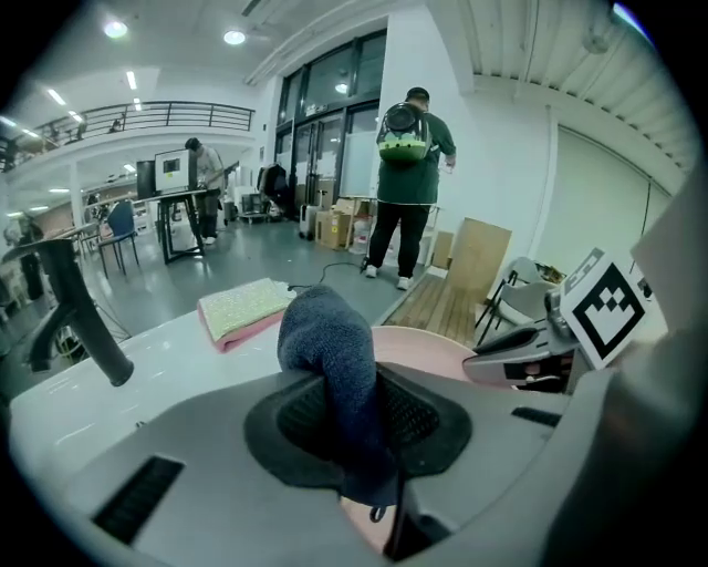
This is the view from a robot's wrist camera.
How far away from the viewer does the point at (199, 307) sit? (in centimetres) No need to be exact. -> 21 centimetres
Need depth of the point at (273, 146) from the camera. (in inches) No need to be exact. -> 154 inches
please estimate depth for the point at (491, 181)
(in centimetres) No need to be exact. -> 151 centimetres
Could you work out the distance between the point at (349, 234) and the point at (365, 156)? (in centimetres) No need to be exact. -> 169 centimetres
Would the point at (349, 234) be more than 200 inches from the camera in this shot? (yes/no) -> no
